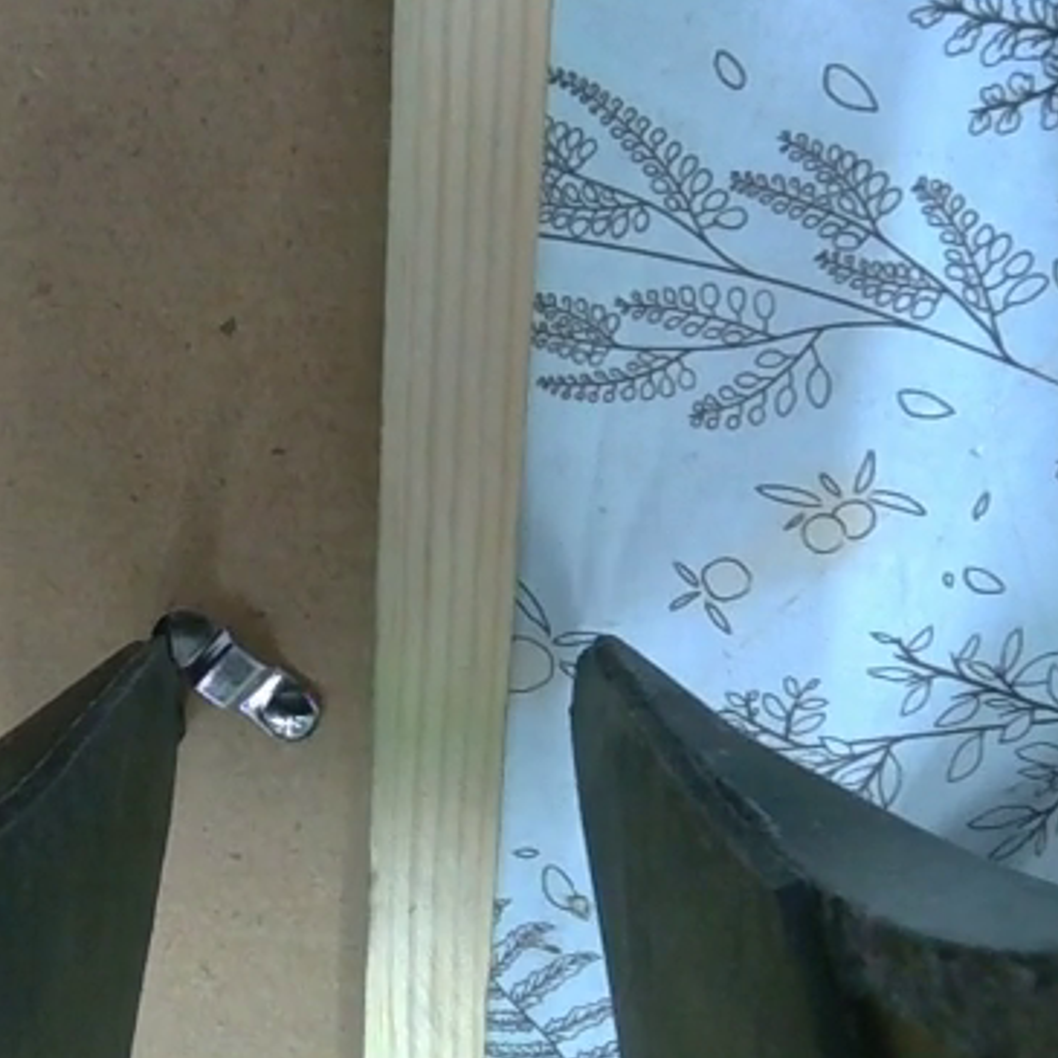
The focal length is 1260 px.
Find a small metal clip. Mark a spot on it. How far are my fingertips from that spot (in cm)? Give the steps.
Where the fingertips would meet: at (370, 665), depth ~ 14.9 cm
Small metal clip: at (250, 685), depth ~ 15.7 cm
Ahead = object depth - fingertip depth = 15.7 - 14.9 = 0.8 cm
Right of the fingertips ~ -1.5 cm
Down from the fingertips ~ 0.4 cm
Total distance = sqrt(ahead**2 + right**2 + down**2) = sqrt(0.8**2 + (-1.5)**2 + 0.4**2) = 1.7 cm
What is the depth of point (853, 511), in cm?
15.0
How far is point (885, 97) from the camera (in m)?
0.14
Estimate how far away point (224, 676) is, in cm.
15.7
